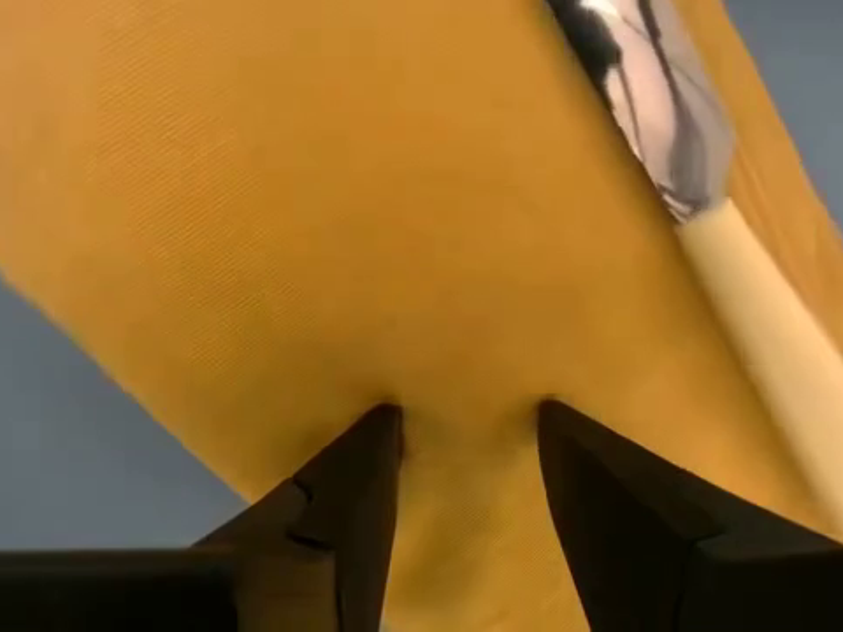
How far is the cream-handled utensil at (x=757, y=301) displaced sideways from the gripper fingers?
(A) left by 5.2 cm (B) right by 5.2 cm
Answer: B
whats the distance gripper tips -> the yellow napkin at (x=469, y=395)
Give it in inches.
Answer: 0.3 in
